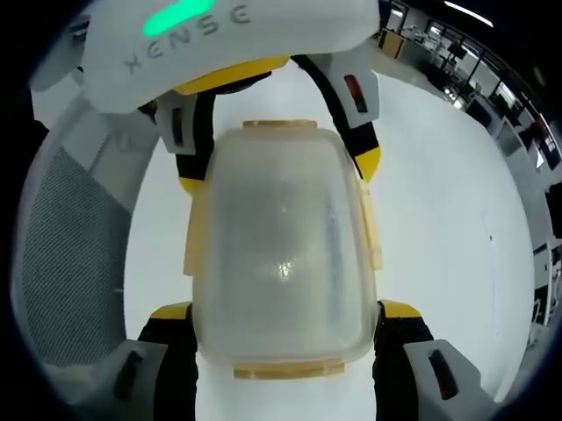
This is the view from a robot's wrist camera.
From the viewpoint of this photo, the spot at (304, 270) is 11cm away.
A straight line from the spot at (278, 69) to the spot at (372, 331) would be 47cm long.
In the depth comparison of the spot at (301, 80) and the spot at (372, 331), the closer one is the spot at (372, 331).
distance from the spot at (277, 263) to the spot at (431, 303) is roughly 20cm
The spot at (277, 263) is at a depth of 11cm.
The scene depth at the spot at (132, 208) is 19cm.
